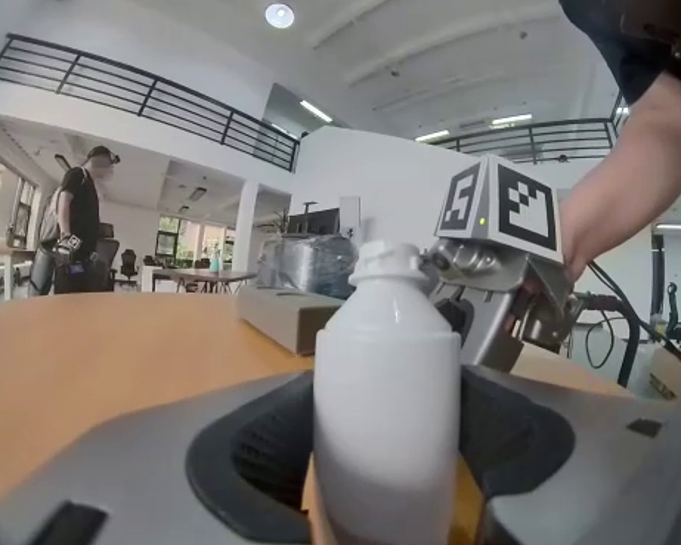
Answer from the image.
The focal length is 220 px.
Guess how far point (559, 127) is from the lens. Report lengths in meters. 3.006 m
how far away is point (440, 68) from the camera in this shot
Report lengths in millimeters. 4653 mm
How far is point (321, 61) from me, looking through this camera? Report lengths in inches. 213.4 in
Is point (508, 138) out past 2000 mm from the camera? yep
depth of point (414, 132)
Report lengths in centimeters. 799.2 cm
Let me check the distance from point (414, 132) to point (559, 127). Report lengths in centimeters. 596.0 cm
